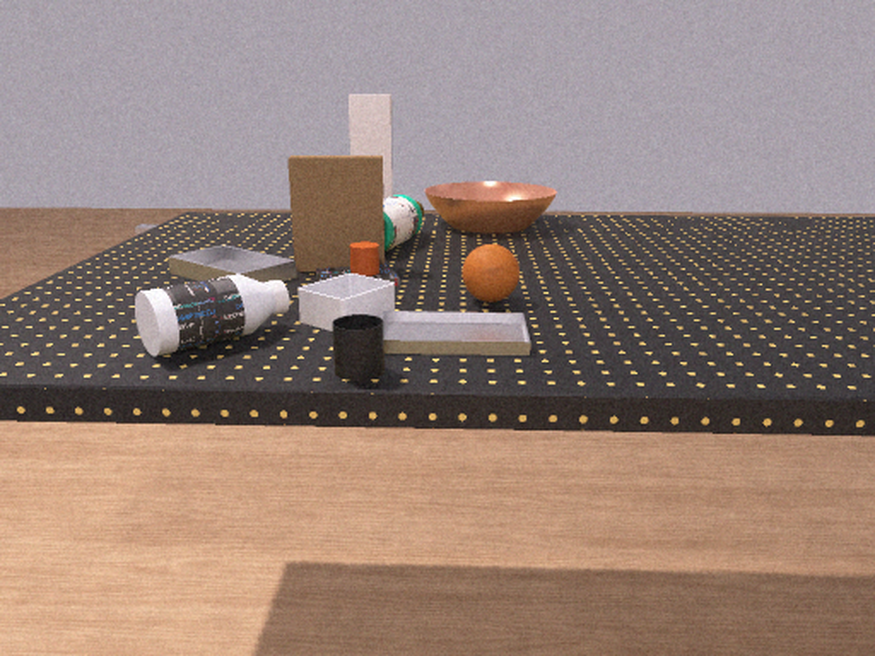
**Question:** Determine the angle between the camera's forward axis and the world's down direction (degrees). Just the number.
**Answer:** 71

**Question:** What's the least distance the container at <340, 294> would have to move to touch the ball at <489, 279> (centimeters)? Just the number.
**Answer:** 8

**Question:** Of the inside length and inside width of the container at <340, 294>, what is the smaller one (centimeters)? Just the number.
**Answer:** 6

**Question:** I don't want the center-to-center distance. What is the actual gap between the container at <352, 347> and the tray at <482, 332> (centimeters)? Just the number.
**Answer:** 2

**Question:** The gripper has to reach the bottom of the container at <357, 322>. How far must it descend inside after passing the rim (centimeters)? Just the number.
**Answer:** 4

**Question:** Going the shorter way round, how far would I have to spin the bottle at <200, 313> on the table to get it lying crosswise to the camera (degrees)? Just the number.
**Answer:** 41

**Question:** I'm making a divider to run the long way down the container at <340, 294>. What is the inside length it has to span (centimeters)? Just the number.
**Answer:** 7

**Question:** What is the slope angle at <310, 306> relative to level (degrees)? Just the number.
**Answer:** 90

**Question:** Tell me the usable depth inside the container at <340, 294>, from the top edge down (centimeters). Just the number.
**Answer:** 3

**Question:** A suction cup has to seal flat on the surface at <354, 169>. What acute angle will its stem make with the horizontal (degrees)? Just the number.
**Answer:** 0

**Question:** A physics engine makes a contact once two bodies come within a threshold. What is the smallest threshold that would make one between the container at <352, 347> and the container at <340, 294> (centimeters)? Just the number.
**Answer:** 7

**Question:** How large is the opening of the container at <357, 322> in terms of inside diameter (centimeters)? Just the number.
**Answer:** 4

